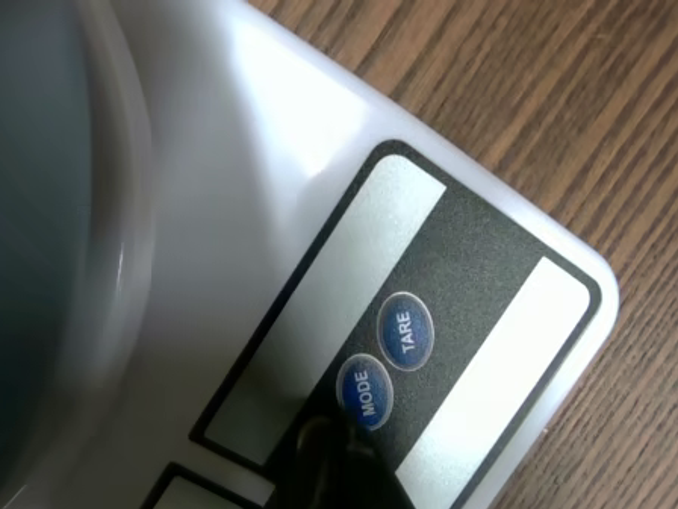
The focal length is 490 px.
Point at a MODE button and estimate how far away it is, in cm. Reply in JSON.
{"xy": [368, 396], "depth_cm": 9.7}
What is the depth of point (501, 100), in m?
0.110
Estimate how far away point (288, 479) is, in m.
0.070
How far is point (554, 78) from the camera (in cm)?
11.0
